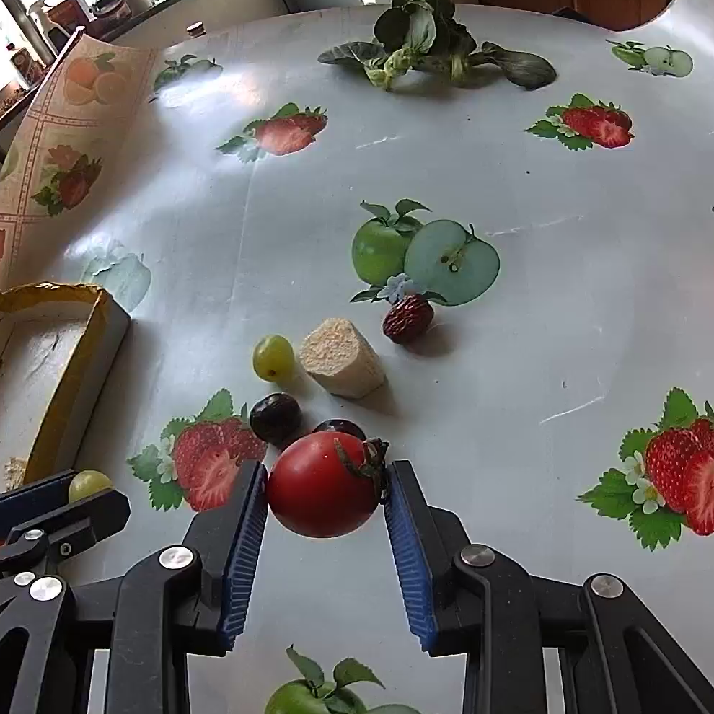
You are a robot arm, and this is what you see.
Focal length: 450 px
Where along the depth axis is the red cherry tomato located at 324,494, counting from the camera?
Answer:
Roughly 0.110 m from the viewpoint.
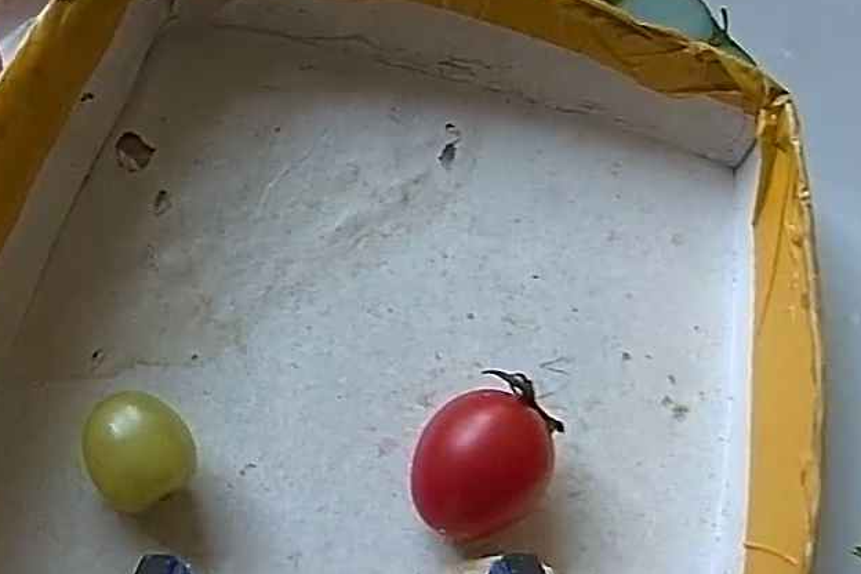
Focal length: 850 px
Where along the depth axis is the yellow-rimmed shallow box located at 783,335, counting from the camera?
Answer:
Roughly 0.186 m from the viewpoint.
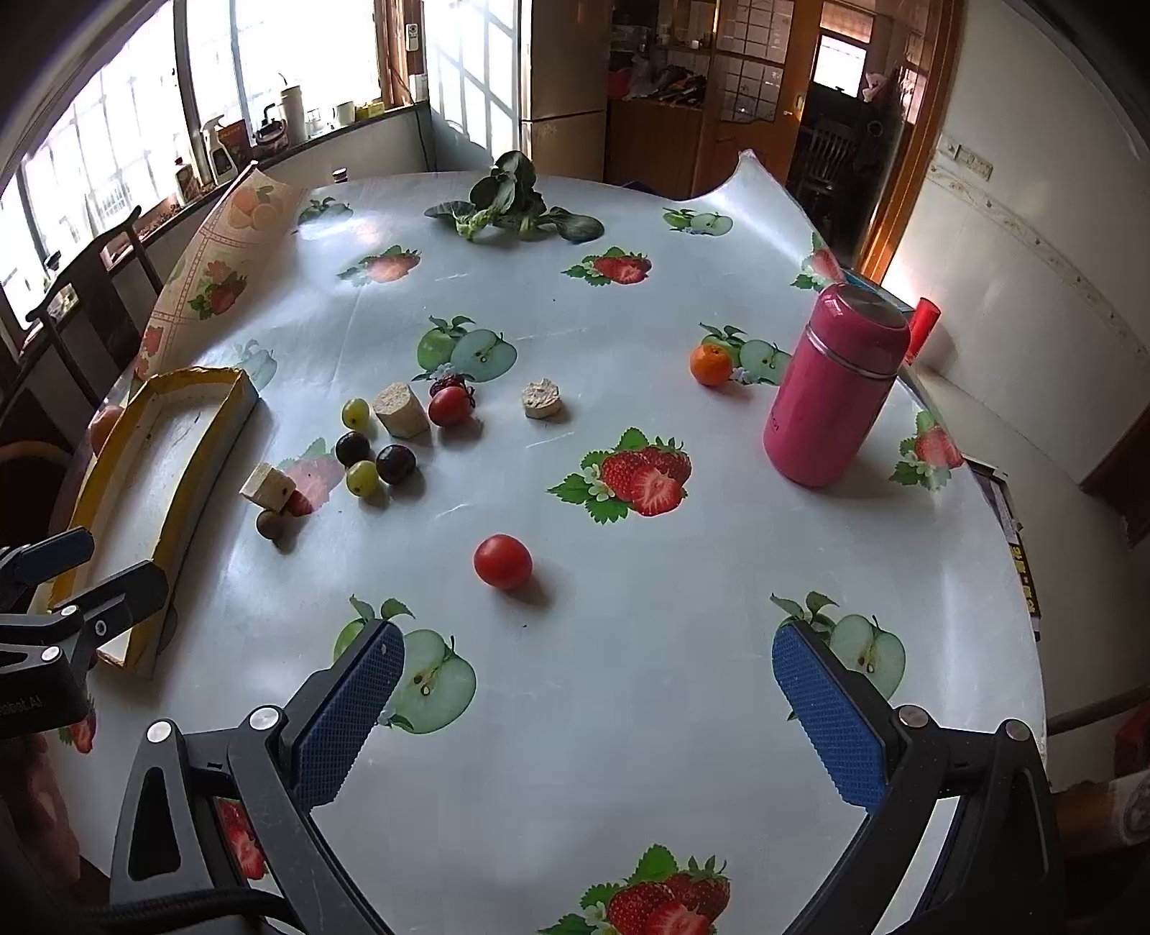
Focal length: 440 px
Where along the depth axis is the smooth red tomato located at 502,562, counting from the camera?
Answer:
Roughly 0.237 m from the viewpoint.
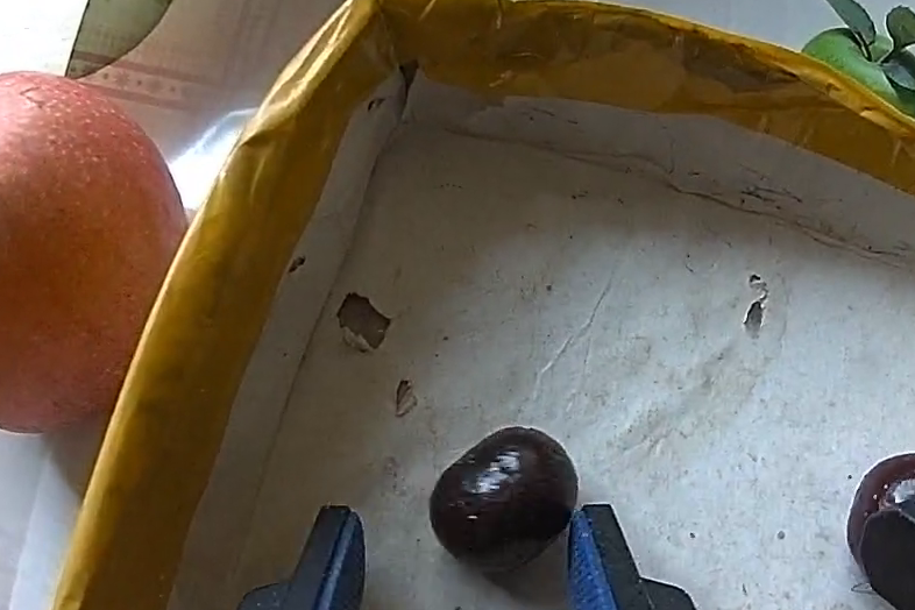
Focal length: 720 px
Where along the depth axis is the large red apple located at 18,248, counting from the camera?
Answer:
Roughly 0.102 m from the viewpoint.
